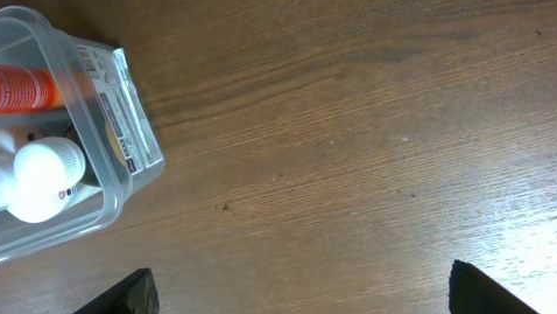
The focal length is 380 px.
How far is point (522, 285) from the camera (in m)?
0.303
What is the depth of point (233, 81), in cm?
29.9
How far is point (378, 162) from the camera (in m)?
0.298
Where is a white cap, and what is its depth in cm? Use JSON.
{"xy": [49, 161], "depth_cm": 20.3}
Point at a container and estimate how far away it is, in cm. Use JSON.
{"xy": [9, 39], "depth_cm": 21.8}
